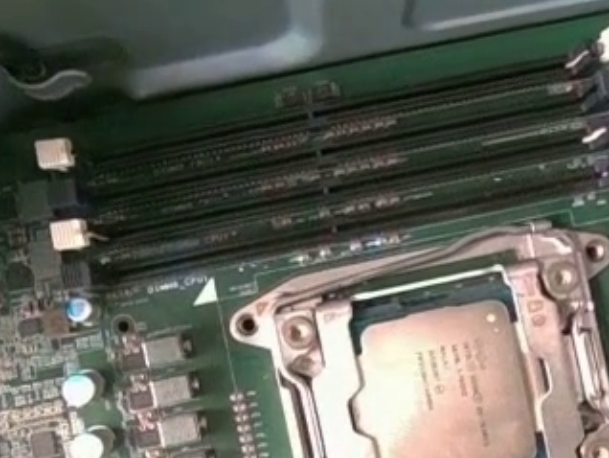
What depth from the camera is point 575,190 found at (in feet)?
0.649

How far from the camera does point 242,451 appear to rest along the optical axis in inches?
7.68

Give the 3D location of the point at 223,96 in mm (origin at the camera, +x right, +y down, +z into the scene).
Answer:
(-21, -35, 208)

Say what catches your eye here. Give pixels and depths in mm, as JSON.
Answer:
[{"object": "silver cpu cover", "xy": [320, 407], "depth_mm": 190}]

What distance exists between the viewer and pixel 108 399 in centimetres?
19.9

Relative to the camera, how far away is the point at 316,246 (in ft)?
0.657

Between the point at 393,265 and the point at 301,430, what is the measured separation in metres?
0.049

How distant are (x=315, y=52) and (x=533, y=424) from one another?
0.112 metres

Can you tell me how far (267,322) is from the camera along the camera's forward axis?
197 mm

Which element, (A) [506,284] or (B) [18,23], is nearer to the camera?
(B) [18,23]

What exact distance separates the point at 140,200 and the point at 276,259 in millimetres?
39

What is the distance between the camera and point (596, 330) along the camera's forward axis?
0.623ft

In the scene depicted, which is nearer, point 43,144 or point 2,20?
point 2,20

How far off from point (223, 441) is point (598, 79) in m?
0.132

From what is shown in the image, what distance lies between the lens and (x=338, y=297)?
0.197m

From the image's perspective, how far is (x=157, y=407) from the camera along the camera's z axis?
0.196 m

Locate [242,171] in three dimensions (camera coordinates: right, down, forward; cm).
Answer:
(-1.6, -1.5, 20.2)

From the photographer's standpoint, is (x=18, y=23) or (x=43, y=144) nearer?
(x=18, y=23)
